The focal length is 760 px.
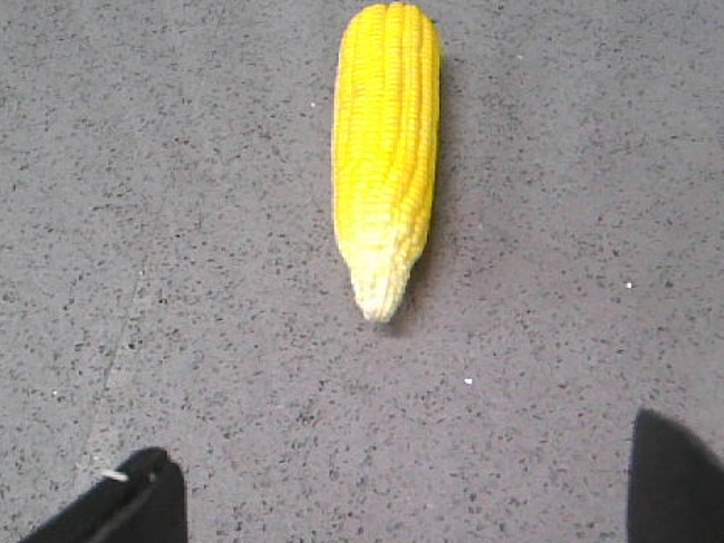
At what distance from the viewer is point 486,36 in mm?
444

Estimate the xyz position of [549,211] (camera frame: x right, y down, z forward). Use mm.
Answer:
(90, -29, 362)

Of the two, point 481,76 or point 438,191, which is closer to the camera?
point 438,191

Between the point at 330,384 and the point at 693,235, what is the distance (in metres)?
0.182

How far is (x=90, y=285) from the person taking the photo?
34.9 cm

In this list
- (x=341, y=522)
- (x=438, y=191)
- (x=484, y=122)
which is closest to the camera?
(x=341, y=522)

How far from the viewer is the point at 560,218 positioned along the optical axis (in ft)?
1.178

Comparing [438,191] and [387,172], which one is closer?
[387,172]

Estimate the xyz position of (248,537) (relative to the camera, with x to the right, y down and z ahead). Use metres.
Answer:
(-0.041, 0.096, 0.277)

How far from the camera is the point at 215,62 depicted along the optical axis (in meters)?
0.440

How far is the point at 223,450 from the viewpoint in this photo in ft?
0.977

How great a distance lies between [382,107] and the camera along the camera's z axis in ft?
1.131

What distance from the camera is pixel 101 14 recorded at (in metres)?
0.471

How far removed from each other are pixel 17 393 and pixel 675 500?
28.5cm

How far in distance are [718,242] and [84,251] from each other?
0.960 ft

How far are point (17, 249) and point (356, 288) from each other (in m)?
0.166

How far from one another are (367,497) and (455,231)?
5.29 inches

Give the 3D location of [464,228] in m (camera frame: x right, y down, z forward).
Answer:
(0.049, -0.021, 0.359)

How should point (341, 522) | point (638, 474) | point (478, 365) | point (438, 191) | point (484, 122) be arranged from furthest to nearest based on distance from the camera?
point (484, 122) → point (438, 191) → point (478, 365) → point (341, 522) → point (638, 474)

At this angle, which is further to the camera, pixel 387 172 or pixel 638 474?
pixel 387 172

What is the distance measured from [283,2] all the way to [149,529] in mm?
421

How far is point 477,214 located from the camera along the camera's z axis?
363 mm

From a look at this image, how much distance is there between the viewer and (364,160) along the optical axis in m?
0.327
